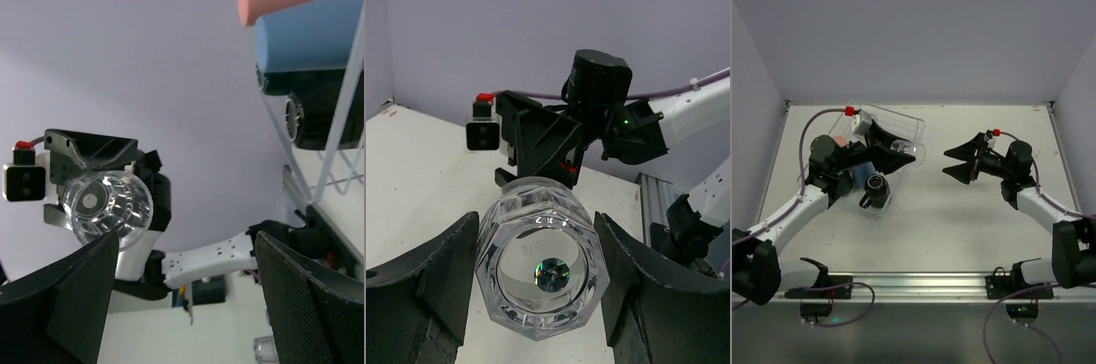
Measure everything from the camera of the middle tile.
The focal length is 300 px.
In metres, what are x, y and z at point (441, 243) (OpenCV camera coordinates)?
(-0.036, 0.021, 0.101)

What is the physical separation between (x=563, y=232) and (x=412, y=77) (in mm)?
851

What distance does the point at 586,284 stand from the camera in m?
0.113

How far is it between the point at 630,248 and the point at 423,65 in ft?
2.755

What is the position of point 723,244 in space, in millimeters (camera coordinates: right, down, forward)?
(417, 149, 689)

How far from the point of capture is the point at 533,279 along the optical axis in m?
0.115

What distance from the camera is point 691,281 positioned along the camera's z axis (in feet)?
0.231

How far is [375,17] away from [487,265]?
2.610ft

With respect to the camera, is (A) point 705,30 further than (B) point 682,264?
Yes

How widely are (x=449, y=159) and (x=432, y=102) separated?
0.255m

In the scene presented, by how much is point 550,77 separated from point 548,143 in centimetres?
50.7

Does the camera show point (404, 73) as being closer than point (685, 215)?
No

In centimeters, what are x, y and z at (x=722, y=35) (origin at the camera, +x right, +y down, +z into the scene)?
(36.0, -30.2, 59.8)

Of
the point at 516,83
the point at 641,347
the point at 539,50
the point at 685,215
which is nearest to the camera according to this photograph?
the point at 641,347

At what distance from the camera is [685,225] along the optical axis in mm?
491

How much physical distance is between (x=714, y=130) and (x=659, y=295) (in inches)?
30.47

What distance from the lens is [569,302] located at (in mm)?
114

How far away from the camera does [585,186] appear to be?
0.735 metres

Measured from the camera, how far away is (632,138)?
0.365 meters

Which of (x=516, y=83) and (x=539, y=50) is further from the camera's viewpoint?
(x=516, y=83)

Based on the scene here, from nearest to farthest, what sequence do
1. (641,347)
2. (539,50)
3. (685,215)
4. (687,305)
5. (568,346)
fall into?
(687,305) < (641,347) < (568,346) < (685,215) < (539,50)

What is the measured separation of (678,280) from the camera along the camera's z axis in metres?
0.071

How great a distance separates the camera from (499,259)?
0.375ft
